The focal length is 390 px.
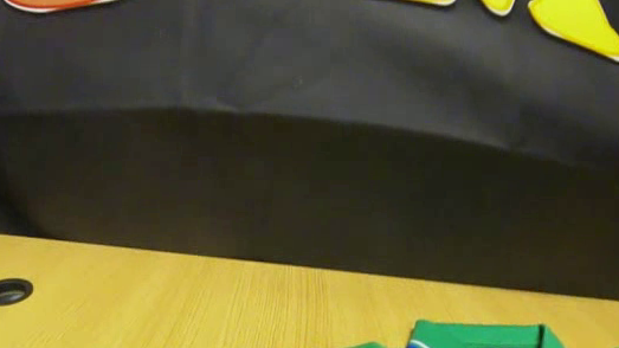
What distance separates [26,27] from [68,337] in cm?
35.9

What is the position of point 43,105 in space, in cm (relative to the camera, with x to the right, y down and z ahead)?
(-25.7, -9.4, 31.3)

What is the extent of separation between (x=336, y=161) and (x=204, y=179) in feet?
0.415

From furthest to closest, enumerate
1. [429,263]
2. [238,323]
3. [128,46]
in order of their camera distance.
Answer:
[429,263]
[128,46]
[238,323]

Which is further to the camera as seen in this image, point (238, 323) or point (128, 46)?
point (128, 46)

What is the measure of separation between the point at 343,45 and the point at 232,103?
4.87 inches

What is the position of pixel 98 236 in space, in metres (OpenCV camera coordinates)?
(-0.219, 0.070, 0.346)

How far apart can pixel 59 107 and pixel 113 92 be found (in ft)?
0.197

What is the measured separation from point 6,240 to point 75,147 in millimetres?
150

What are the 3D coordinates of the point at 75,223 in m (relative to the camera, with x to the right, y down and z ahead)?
(-0.244, 0.052, 0.340)

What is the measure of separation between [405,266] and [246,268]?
170 millimetres

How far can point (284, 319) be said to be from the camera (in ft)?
0.906

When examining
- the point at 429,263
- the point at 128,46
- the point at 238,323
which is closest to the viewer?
the point at 238,323

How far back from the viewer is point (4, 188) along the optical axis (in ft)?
1.062

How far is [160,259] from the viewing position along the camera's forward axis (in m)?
0.337

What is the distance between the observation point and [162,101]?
13.04 inches

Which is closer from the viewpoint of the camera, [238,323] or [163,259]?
[238,323]

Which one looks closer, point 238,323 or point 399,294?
point 238,323

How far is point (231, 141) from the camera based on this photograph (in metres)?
0.346

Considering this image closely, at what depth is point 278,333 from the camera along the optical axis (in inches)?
10.10

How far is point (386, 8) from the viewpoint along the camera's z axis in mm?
342

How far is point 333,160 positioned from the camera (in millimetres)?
359

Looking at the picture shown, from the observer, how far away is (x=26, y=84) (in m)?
0.306
